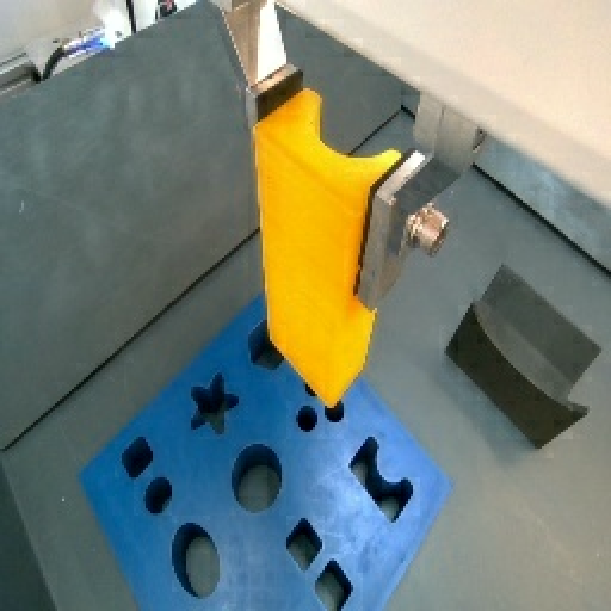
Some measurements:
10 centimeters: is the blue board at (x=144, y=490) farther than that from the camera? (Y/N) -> Y
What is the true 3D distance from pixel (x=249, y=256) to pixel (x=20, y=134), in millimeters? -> I'd say 249 millimeters.
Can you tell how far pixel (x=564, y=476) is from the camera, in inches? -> Roughly 14.8 inches from the viewpoint.
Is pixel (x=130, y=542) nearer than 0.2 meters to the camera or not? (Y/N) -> N
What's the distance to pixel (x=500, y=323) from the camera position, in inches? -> Roughly 17.6 inches.
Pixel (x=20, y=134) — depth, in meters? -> The depth is 0.337 meters.
